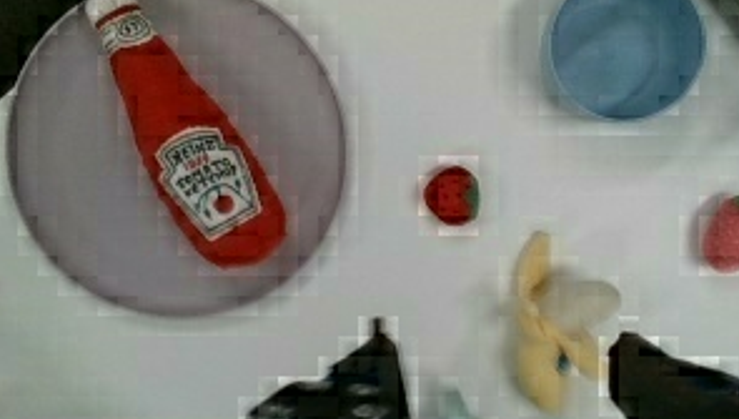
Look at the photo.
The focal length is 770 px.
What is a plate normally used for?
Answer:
A plate is normally used for serving and holding food.
camera to the pink strawberry near (x=737, y=232) distance pls
Answer:
About 58.3 centimetres.
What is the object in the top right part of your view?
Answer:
It is a round blue bowl or cup.
What distance separates the grey plate near (x=68, y=209) from the camera?
Answer:
About 56.9 centimetres.
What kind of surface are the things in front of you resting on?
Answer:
They are on a plain white surface, like a tabletop.
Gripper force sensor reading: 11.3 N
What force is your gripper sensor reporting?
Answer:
11.3 N
